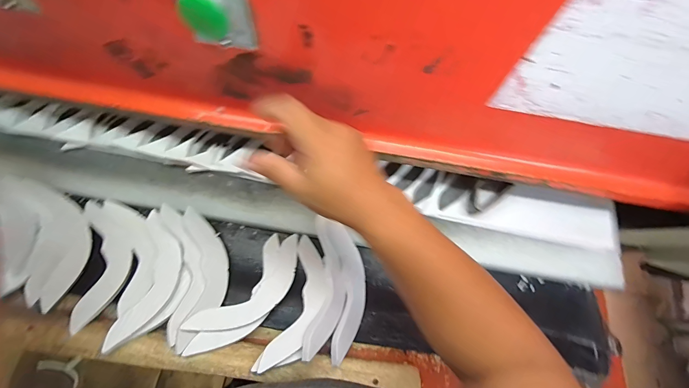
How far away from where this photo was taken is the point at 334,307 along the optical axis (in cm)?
43.7

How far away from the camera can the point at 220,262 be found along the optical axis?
0.465 metres

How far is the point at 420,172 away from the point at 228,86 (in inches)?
12.14

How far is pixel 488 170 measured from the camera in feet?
1.456

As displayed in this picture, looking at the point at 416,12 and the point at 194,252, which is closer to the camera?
the point at 416,12

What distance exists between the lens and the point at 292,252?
0.487 m

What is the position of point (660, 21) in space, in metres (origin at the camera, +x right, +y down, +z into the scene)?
(0.229, -0.124, 0.232)

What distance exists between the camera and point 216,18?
10.69 inches

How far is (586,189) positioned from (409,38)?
34.7cm

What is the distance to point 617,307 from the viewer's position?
1571mm

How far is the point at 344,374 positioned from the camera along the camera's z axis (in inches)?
15.95

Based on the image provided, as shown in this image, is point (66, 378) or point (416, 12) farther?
point (66, 378)

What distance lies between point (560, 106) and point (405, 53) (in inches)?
6.85

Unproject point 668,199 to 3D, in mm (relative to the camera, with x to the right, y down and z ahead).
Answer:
(441, 8, 437)

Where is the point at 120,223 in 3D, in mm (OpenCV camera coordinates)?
(-335, 44, 480)

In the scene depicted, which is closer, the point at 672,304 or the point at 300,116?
the point at 300,116

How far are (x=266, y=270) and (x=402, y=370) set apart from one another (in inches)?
9.11

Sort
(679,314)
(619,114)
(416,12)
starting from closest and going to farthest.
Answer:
(416,12) < (619,114) < (679,314)

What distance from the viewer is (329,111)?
0.389m

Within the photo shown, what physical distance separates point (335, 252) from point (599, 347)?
0.411 metres

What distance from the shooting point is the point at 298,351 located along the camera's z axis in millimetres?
397

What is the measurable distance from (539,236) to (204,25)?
0.525 metres

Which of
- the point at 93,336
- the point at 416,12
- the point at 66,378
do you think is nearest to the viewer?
the point at 416,12
